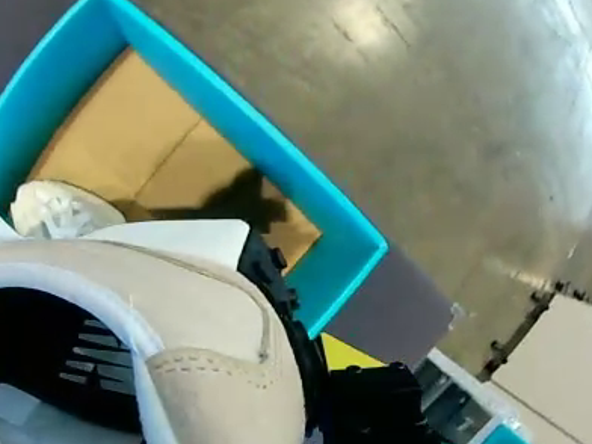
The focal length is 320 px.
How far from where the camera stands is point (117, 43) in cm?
29.0

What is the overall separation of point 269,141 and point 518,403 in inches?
80.75

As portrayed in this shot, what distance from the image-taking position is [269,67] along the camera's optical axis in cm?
111.6

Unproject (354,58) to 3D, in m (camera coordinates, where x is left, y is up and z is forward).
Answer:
(-0.246, 0.687, 1.196)

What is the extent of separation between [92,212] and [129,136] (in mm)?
105

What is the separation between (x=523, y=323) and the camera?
1.79 metres

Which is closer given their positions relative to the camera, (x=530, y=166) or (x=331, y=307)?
(x=331, y=307)

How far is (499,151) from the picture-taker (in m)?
1.48

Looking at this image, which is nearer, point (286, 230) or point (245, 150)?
point (245, 150)

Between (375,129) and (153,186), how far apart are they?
1098mm

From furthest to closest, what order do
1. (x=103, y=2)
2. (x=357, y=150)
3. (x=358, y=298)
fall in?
(x=357, y=150) > (x=358, y=298) > (x=103, y=2)

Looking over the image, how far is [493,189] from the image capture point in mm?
1501

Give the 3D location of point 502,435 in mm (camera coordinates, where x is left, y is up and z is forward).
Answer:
(-684, -709, 708)

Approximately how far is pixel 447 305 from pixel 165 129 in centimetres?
52.7

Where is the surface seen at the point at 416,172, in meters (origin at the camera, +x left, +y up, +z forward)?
(-0.540, 0.220, 1.348)

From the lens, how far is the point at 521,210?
1600 millimetres

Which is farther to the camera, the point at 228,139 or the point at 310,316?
the point at 228,139

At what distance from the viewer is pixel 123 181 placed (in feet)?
1.13

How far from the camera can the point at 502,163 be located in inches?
59.02

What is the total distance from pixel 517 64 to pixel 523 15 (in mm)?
499

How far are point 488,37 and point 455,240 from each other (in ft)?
4.00

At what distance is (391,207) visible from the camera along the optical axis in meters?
1.34

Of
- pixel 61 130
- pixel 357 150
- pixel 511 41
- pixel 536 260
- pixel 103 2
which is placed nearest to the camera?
pixel 103 2
